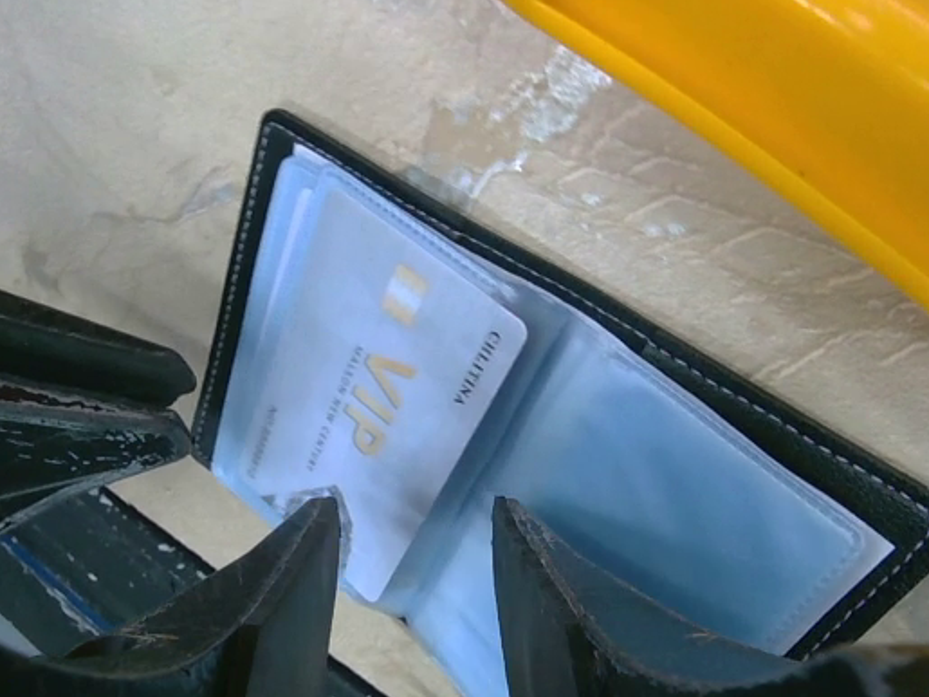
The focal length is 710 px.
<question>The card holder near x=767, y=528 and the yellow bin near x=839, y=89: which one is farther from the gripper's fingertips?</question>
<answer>yellow bin</answer>
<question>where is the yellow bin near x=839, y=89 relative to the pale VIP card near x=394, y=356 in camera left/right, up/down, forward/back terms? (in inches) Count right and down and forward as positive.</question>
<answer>(+1.9, -0.7, -3.2)</answer>
